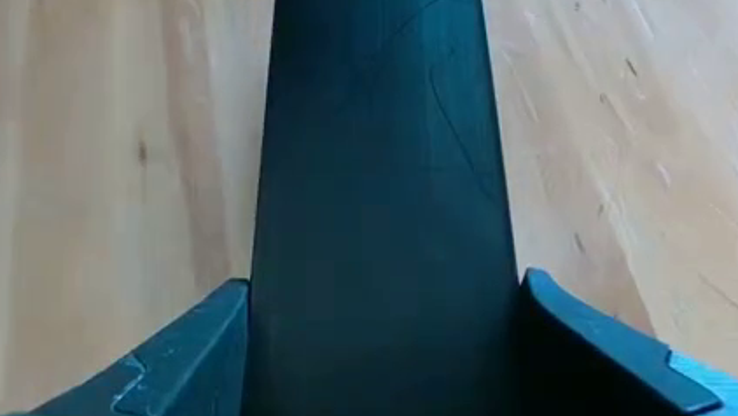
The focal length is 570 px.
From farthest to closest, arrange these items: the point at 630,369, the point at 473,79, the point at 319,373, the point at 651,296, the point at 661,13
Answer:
the point at 661,13
the point at 651,296
the point at 473,79
the point at 319,373
the point at 630,369

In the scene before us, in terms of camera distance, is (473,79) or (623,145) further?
(623,145)

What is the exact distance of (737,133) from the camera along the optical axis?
0.664ft

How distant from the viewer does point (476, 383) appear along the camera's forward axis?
9.1 cm

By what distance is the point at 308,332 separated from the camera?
3.72 inches

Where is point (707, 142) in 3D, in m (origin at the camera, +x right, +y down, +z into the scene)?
(0.117, -0.023, 0.202)

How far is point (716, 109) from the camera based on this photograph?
0.207 metres

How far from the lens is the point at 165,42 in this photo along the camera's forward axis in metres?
0.249

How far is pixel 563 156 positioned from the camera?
0.675 ft

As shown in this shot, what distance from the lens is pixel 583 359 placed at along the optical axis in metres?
0.080

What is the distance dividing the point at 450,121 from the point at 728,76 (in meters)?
0.154

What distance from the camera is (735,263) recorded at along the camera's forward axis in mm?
185

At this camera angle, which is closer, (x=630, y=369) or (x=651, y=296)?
(x=630, y=369)

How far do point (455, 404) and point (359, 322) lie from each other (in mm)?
20

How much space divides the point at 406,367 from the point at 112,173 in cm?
17.6

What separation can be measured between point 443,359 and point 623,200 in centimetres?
13.1

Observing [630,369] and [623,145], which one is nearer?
[630,369]

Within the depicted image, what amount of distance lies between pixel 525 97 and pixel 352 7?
0.359ft

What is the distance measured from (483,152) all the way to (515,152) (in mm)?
103

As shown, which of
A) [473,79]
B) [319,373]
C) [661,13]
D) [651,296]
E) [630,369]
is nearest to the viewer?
[630,369]

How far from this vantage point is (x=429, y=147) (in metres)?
0.110

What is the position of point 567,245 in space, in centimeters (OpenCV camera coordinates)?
(6.6, 1.3, 19.3)

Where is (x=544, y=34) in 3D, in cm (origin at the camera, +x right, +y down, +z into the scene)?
(6.9, -6.9, 22.8)
